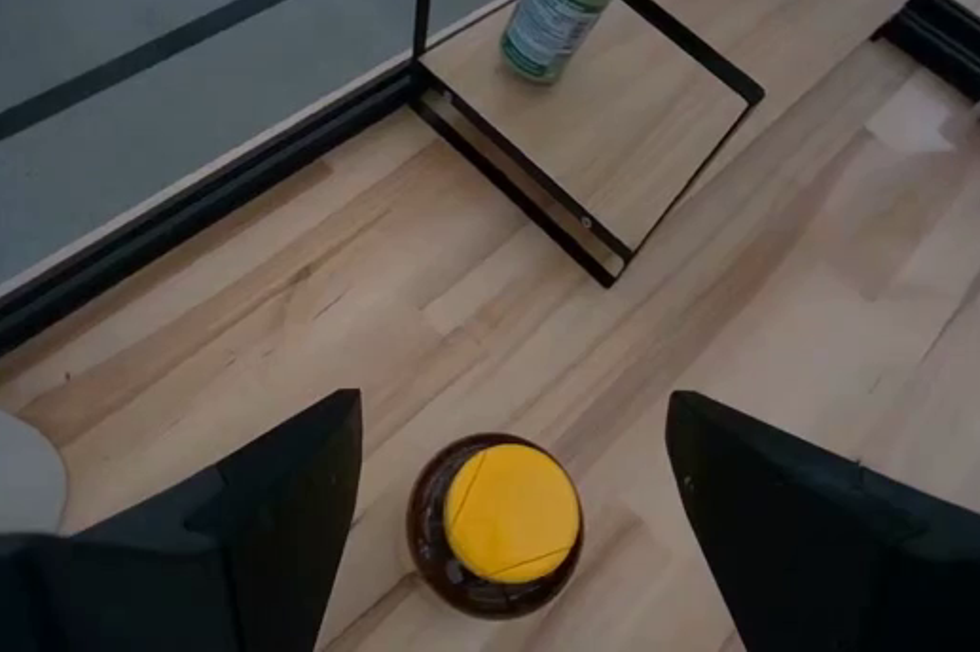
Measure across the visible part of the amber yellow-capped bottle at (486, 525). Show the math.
Physical size ≈ 6.8 cm
Edges: (406, 525), (582, 525)
Size in the image = 582 − 406 = 176 px
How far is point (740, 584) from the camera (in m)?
0.085
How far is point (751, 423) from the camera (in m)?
0.091
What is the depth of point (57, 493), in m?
0.308
